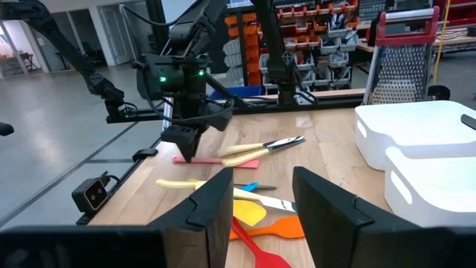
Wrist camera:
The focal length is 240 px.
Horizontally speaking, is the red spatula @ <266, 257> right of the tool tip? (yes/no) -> yes
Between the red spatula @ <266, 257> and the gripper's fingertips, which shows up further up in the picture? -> the gripper's fingertips
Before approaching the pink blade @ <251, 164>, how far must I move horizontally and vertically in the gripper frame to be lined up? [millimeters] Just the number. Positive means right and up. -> 15, -188
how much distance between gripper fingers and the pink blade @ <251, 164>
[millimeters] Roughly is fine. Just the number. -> 429
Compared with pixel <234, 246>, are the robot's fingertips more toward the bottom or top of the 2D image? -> top
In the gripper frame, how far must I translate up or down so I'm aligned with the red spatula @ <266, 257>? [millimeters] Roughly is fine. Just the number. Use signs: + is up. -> -197
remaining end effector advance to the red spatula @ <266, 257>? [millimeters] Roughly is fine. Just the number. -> 139
